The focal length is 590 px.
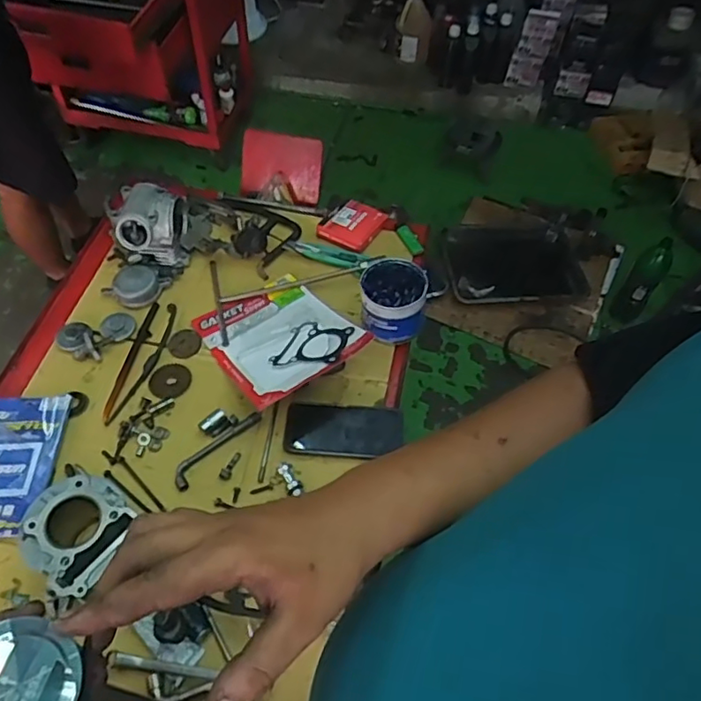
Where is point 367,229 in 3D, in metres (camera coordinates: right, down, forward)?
(0.032, -0.222, 1.087)

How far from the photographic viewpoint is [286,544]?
31.6 cm

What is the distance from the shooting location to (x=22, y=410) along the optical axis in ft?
2.81

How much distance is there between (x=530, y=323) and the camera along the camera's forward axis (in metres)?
1.87

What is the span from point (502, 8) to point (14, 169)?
1913 millimetres

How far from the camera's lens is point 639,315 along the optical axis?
1.87m

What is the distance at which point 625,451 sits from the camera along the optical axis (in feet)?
0.93

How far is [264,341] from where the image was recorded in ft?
3.03

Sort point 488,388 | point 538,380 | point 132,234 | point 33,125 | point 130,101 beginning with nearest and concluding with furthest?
point 538,380, point 132,234, point 33,125, point 488,388, point 130,101

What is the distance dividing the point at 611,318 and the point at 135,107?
1.78 m

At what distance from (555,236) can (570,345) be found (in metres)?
0.47

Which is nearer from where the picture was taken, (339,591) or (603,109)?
(339,591)

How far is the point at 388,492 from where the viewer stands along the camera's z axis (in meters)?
0.36

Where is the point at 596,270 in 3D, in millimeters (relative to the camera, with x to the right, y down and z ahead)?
(845, -275, 2040)

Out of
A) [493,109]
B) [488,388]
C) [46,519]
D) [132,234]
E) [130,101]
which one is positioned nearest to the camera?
[46,519]

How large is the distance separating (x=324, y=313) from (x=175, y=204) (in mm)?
313

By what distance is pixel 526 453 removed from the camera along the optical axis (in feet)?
1.30

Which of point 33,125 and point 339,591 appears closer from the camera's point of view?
point 339,591

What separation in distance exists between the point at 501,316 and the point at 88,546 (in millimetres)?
1463

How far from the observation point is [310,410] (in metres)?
0.87

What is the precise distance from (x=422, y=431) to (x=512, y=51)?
5.601ft

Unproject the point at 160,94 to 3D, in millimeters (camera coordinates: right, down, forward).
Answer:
(-600, -809, 1873)

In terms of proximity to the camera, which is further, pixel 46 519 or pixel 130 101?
pixel 130 101
